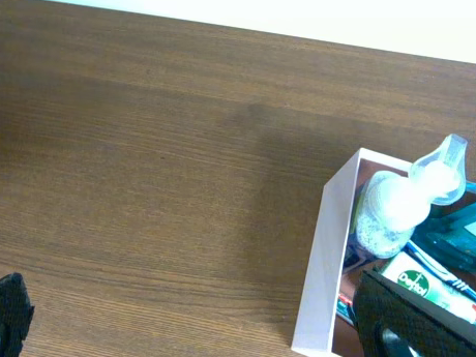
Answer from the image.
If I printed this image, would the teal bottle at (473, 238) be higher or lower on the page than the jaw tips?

higher

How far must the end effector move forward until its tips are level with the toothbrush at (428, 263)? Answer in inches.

approx. 7.7 in

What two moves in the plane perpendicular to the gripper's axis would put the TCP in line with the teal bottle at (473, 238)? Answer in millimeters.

right: 269 mm / down: 127 mm

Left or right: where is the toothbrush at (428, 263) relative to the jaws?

right

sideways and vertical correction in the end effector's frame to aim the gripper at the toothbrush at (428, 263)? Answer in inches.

right: 9.5 in / down: 6.4 in

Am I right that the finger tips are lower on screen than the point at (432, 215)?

yes

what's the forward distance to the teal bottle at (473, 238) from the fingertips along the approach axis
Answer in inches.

approx. 7.5 in

